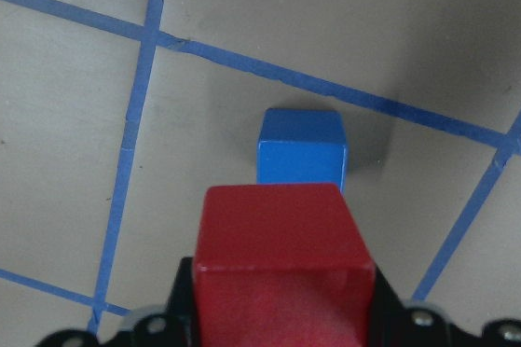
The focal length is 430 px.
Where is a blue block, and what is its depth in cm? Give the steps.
Pixel: (302, 144)
Edges: (258, 144), (347, 151)
Span in the image = √((347 - 258)² + (151 - 144)²) = 89 px
True span ≈ 4.8 cm
Distance from the camera = focal length × true span / span in the image = 430 × 4.8 / 89 = 23.2 cm
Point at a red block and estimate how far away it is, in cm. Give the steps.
Pixel: (283, 265)
Edges: (194, 265), (374, 265)
Span in the image = 374 - 194 = 180 px
True span ≈ 5.0 cm
Distance from the camera = focal length × true span / span in the image = 430 × 5.0 / 180 = 11.9 cm
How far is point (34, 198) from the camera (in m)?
0.33
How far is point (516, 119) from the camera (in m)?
0.26
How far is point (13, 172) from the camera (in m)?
0.33
